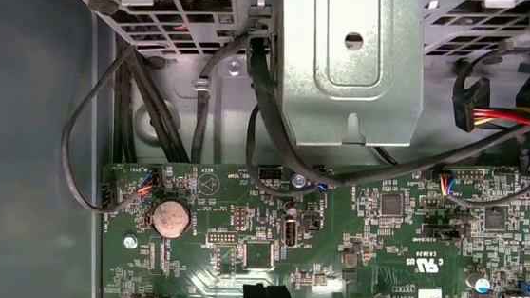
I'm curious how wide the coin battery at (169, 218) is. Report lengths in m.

Around 0.022 metres, I'd say.

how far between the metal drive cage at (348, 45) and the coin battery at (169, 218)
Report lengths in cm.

13.0 centimetres or so.

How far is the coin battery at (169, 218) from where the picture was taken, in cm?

Its depth is about 20.5 centimetres.

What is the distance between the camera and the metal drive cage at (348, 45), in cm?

It's roughly 12.9 centimetres from the lens.

